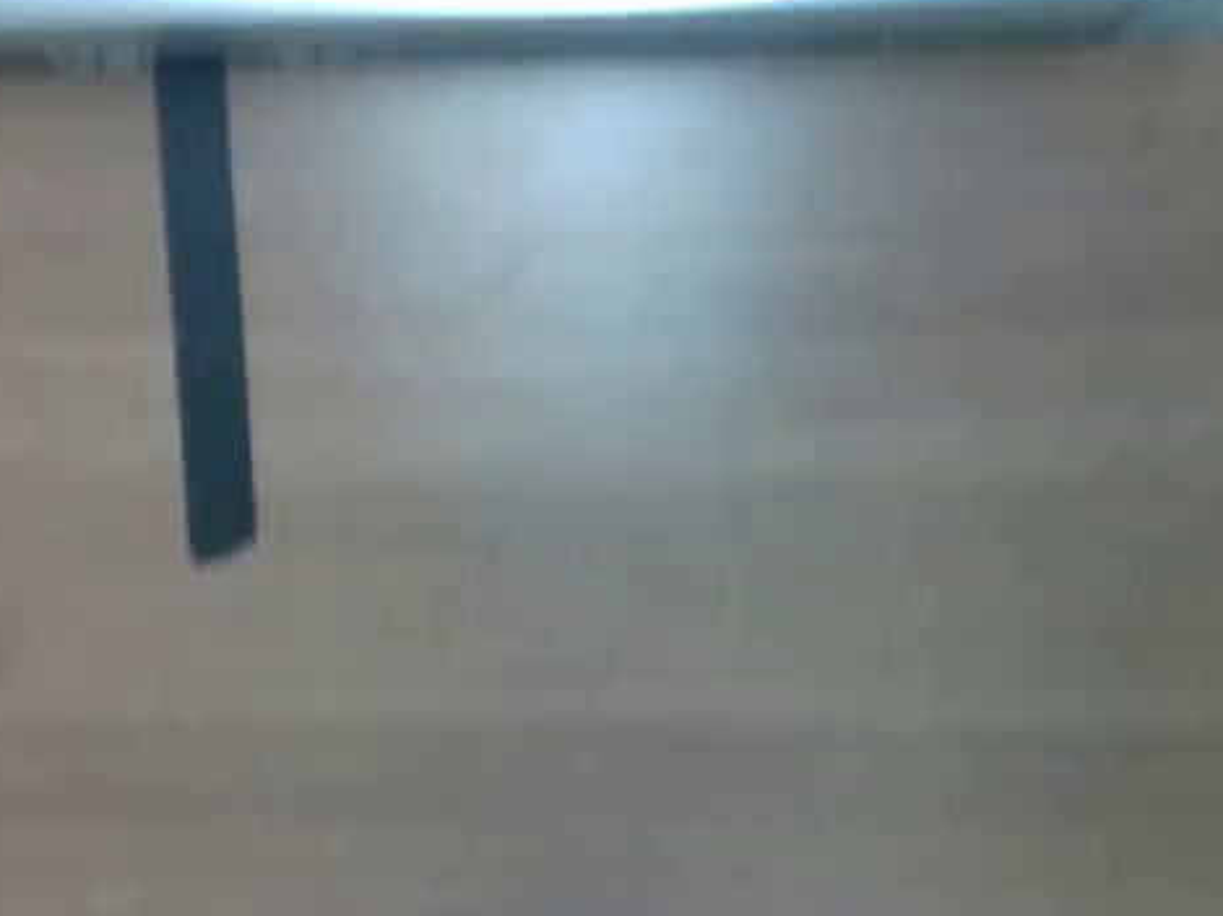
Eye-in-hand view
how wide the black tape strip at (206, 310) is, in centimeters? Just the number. 2.4
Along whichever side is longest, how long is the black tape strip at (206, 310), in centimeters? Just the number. 16.2
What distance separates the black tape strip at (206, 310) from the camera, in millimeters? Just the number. 524
